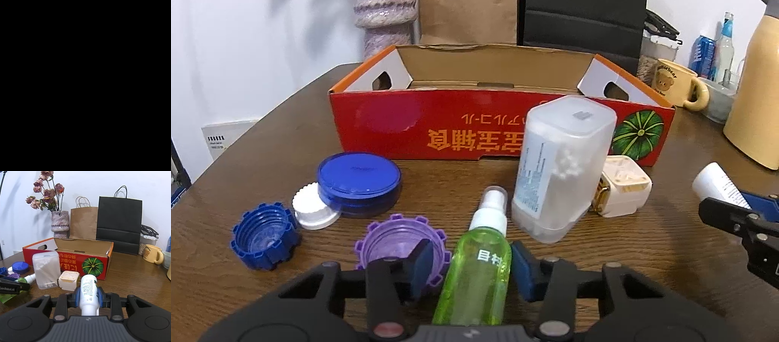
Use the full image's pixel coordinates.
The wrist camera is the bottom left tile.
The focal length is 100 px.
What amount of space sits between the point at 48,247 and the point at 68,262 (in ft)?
0.824

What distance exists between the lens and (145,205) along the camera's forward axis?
0.492 meters

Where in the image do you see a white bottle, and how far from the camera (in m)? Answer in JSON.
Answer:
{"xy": [89, 289], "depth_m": 0.127}

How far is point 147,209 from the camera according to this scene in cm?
49.4

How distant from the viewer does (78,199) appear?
2.091 ft

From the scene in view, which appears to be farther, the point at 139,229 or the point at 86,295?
the point at 139,229

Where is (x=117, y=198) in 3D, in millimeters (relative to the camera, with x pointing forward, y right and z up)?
(465, 174, 337)

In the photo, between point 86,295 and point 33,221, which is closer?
point 86,295

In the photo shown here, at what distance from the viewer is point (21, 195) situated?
80.3cm

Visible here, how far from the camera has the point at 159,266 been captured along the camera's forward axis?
1.220ft

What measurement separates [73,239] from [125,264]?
28.5cm

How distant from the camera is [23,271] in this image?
0.277m

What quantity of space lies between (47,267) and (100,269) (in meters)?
0.133

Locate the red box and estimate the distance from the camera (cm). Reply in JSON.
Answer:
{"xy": [67, 262], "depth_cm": 27.8}

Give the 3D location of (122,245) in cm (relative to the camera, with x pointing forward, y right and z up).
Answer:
(52.3, 20.8, 6.3)

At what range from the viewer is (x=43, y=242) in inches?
17.65

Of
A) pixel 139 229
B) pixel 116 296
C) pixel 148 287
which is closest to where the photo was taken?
pixel 116 296

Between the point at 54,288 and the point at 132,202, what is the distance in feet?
1.801

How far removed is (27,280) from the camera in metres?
0.211
